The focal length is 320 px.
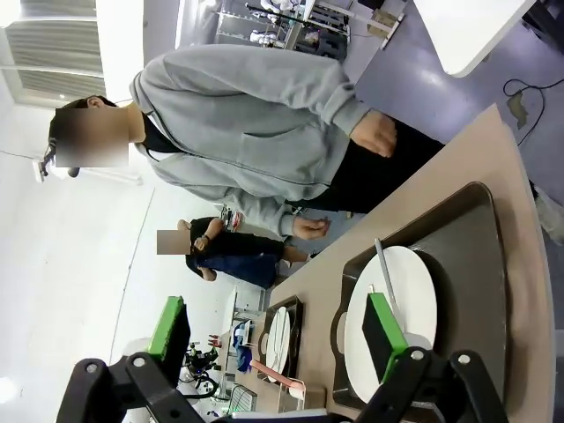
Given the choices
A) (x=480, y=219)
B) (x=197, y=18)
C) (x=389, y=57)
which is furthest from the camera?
(x=197, y=18)

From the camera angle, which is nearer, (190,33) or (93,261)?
(190,33)

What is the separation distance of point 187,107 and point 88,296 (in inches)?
185.08

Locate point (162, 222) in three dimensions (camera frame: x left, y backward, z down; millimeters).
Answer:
(1973, -4982, 59)

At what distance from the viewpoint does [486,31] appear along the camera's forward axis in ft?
1.28

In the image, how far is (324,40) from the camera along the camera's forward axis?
3.63 m

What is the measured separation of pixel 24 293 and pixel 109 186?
7.736 ft

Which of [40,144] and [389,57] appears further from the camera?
[40,144]

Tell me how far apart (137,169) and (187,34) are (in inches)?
101.21

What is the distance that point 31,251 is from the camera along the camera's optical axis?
403.5cm

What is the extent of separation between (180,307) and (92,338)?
5.12m

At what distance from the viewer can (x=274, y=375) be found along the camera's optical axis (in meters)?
0.67

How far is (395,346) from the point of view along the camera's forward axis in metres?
0.10

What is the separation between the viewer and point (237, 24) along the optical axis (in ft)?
11.89

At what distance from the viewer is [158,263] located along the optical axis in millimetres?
4725

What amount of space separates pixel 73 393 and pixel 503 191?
423mm

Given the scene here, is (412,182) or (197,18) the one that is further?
(197,18)

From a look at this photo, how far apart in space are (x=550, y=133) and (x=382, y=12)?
7.987ft

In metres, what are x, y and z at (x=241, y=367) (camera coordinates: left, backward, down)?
(0.358, -2.550, 1.288)

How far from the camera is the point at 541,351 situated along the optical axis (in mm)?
217

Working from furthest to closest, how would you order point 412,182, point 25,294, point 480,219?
point 25,294, point 412,182, point 480,219

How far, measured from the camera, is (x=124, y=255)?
4598 millimetres

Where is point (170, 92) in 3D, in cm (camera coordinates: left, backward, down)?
(26.2, -67.2, -29.5)
